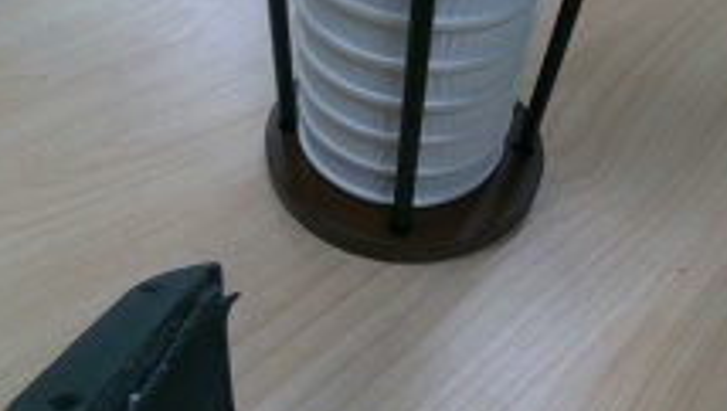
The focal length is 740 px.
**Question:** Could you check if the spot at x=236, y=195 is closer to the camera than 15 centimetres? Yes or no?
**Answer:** no

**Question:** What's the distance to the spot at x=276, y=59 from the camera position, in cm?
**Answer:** 26.4 centimetres.

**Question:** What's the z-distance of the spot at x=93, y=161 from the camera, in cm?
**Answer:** The camera is 28.7 centimetres from the spot at x=93, y=161.

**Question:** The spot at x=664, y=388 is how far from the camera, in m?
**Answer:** The depth is 0.233 metres.

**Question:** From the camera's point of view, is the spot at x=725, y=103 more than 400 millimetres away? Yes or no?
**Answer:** no

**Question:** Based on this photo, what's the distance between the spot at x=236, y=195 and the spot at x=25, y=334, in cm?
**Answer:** approx 8.6 centimetres

